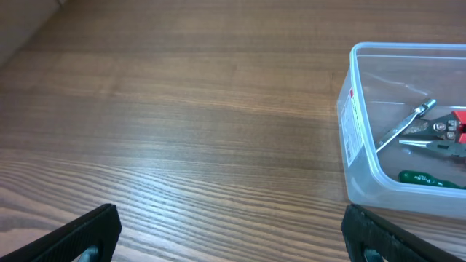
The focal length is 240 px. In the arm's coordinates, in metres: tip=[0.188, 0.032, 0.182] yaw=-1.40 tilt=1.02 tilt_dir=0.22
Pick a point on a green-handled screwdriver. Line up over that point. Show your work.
Green-handled screwdriver: pixel (408, 177)
Going straight down, the gripper lands at: (244, 255)
Error right in the picture ≈ 0.204 m
Error up in the picture ≈ 0.087 m
Picture right, in the arm's axes = (cos(yaw), sin(yaw)) = (cos(-1.40), sin(-1.40)) = (0.170, -0.985)
Picture up, in the arm's axes = (-sin(yaw), cos(yaw)) = (0.985, 0.170)
Move = error right × picture right + error up × picture up = 0.204 × (0.170, -0.985) + 0.087 × (0.985, 0.170) = (0.120, -0.186) m
Goal = tip + move = (0.188, 0.032) + (0.120, -0.186) = (0.308, -0.154) m
Length of the move = √(0.120² + (-0.186)²) = 0.221 m
Lined up before moving (within 0.02 m)? 0.221 ≥ 0.02, so no
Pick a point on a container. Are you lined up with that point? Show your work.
Container: pixel (400, 73)
Going straight down, the gripper lands at: (244, 255)
Error right in the picture ≈ 0.209 m
Error up in the picture ≈ 0.210 m
Picture right, in the arm's axes = (cos(yaw), sin(yaw)) = (cos(-1.40), sin(-1.40)) = (0.170, -0.985)
Picture up, in the arm's axes = (-sin(yaw), cos(yaw)) = (0.985, 0.170)
Move = error right × picture right + error up × picture up = 0.209 × (0.170, -0.985) + 0.210 × (0.985, 0.170) = (0.242, -0.170) m
Goal = tip + move = (0.188, 0.032) + (0.242, -0.170) = (0.430, -0.138) m
Length of the move = √(0.242² + (-0.170)²) = 0.296 m
Lined up (within 0.02 m)? 0.296 ≥ 0.02, so no
